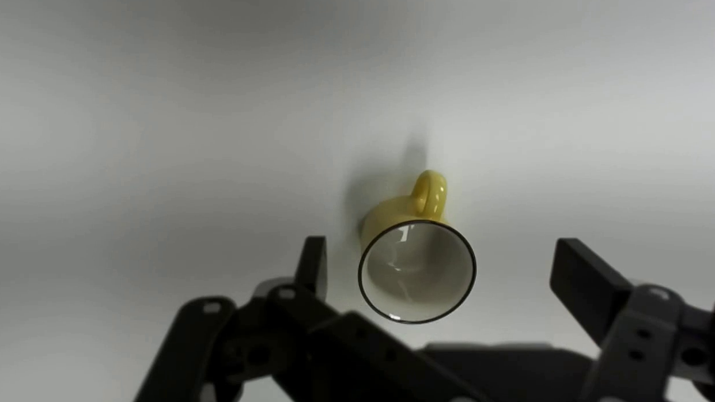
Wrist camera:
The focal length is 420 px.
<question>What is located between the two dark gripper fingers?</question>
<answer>A yellow mug</answer>
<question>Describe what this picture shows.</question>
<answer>A yellow mug with a dark rim and a pale inside sits on a plain whitish surface, with a black robot gripper reaching in from the bottom of the view.</answer>
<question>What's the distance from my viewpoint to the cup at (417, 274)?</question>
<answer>About 421 mm.</answer>
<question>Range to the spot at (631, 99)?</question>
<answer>About 383 mm.</answer>
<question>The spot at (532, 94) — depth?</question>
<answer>About 379 mm.</answer>
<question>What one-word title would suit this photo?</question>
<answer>Mug</answer>
